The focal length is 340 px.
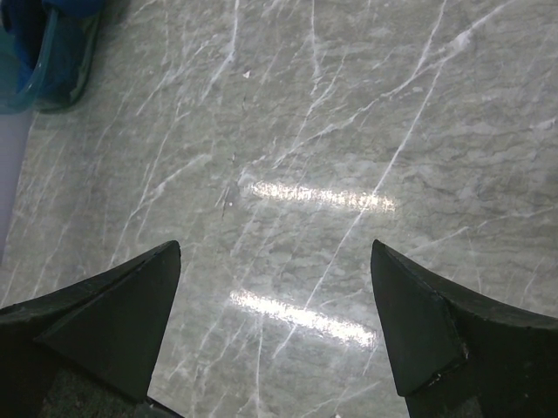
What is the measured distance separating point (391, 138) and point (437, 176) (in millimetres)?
56

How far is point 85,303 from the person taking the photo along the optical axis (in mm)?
82

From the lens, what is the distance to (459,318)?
2.86 inches

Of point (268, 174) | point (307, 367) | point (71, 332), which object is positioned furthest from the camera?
point (268, 174)

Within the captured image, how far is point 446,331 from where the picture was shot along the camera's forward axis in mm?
77

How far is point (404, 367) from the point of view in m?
0.10

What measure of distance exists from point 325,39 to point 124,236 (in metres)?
0.37

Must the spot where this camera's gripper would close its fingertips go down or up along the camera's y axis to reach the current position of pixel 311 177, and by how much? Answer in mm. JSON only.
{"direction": "up", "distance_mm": 50}

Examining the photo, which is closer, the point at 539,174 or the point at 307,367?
the point at 539,174

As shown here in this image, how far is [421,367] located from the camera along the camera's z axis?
9.2cm

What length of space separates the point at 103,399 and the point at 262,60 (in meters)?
0.39

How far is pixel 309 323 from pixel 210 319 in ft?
0.41

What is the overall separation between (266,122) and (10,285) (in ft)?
1.90

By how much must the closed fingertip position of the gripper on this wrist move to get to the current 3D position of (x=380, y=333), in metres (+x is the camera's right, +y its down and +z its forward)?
(0.090, 0.095, 0.157)

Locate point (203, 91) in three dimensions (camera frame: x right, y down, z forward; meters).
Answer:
(-0.108, -0.151, 0.447)

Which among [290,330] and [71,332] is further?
[290,330]

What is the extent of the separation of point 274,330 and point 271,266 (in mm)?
65

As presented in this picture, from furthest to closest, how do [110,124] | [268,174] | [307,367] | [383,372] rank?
[110,124] > [268,174] > [307,367] > [383,372]

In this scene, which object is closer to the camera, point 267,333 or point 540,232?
point 540,232

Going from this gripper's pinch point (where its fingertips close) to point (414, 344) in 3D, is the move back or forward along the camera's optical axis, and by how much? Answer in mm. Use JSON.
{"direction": "back", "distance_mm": 53}

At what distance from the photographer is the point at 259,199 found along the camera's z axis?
1.260 feet

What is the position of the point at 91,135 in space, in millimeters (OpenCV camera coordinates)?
(-317, -117, 553)

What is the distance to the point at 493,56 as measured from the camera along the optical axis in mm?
292

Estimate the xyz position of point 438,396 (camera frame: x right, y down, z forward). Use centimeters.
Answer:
(3.7, 4.6, 8.2)

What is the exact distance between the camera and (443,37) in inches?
12.32

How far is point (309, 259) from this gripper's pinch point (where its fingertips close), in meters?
0.20

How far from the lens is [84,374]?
0.263 ft
